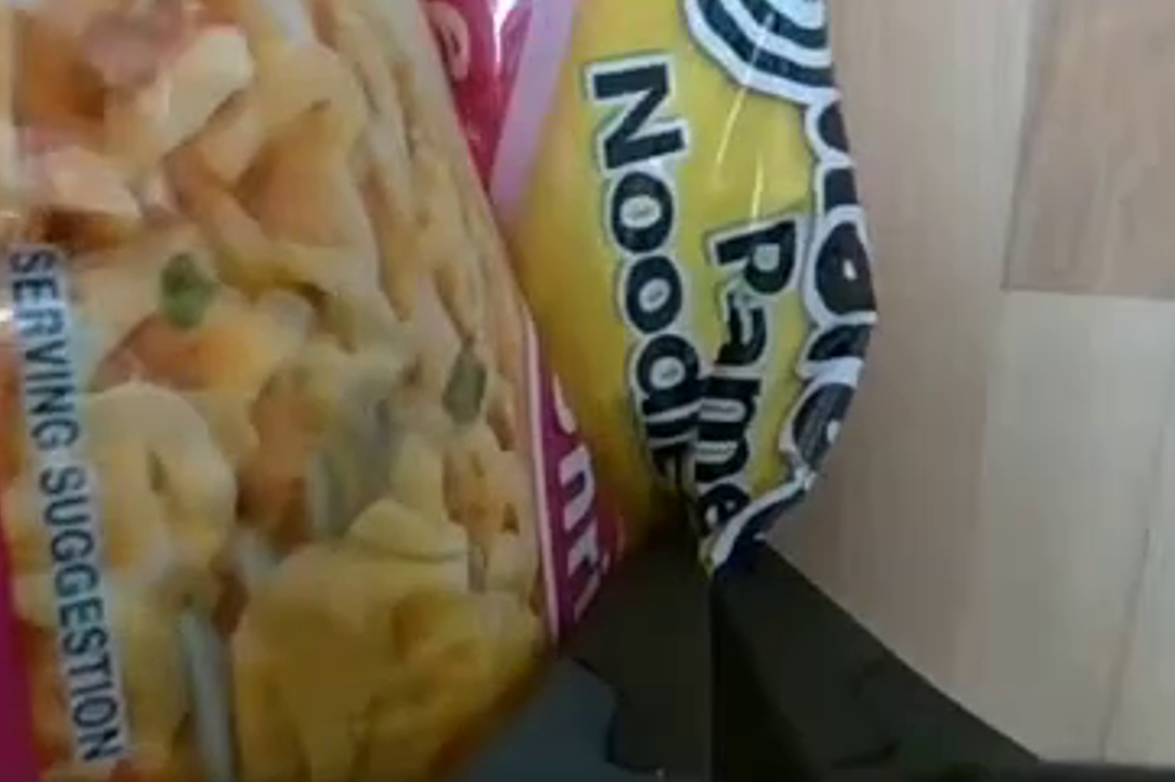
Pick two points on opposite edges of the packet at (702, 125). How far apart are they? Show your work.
Physical span ≈ 2.9 cm
Edges: (494, 200), (834, 78)
Span in the image = sqrt((834 - 494)^2 + (200 - 78)^2) = 361 px
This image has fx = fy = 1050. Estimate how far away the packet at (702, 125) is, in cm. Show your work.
Depth = focal length * physical span / span in the image = 1050 * 2.9 / 361 = 8.4 cm
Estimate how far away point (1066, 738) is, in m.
0.10
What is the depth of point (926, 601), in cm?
10.0
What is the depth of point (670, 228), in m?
0.09
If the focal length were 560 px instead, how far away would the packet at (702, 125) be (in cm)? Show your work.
Depth = focal length * physical span / span in the image = 560 * 2.9 / 361 = 4.5 cm
